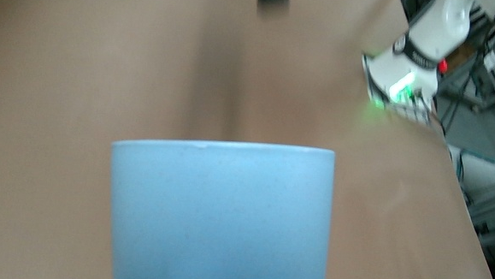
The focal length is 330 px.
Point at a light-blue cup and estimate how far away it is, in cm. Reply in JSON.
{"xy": [220, 223], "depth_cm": 8.5}
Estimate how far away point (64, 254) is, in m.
0.427
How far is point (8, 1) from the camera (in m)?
0.582
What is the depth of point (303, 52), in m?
0.880
